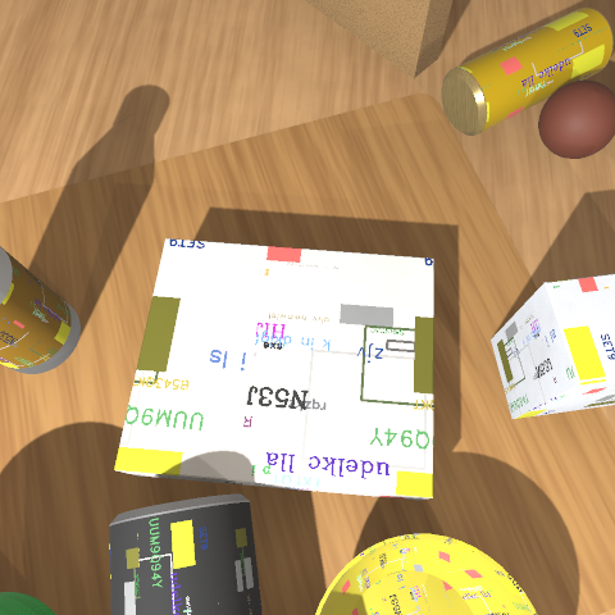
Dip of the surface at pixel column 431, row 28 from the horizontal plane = 89°
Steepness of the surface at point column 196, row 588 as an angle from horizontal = 20°
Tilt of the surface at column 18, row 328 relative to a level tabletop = 90°
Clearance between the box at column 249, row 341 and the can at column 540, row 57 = 130 millimeters
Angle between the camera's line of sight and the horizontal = 68°
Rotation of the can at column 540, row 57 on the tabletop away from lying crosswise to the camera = 30°
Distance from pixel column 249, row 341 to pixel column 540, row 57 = 305 millimeters
